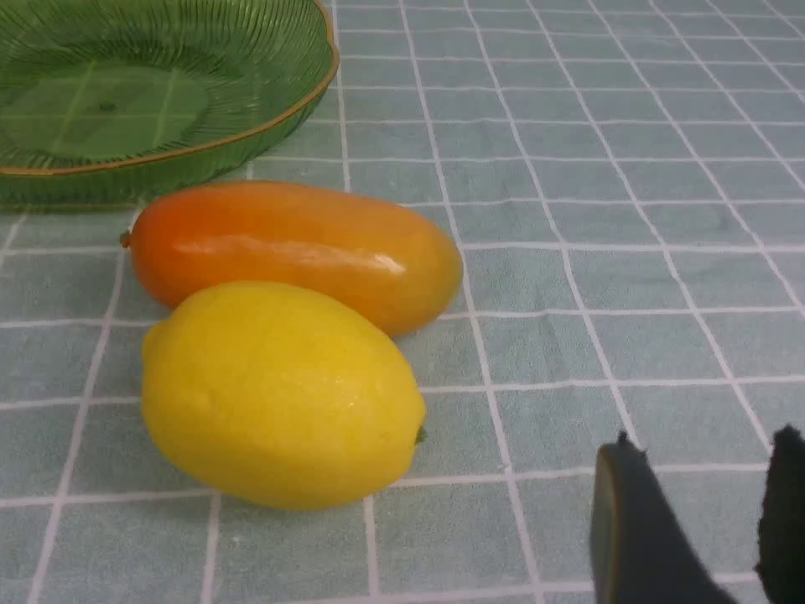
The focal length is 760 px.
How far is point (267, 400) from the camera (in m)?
0.202
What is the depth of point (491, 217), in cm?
36.4
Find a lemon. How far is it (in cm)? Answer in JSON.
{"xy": [277, 395], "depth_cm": 20.3}
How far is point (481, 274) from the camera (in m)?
0.333
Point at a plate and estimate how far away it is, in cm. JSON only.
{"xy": [110, 92], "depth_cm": 42.1}
